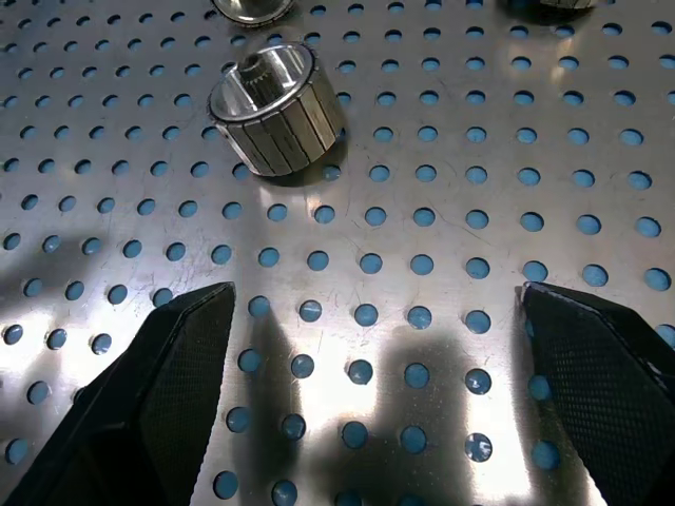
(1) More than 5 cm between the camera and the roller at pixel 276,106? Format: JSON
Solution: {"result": true}
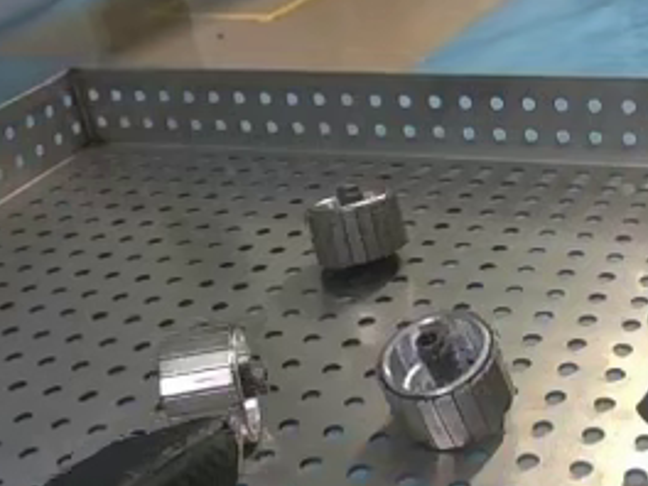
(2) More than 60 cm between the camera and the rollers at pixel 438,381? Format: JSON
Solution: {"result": false}
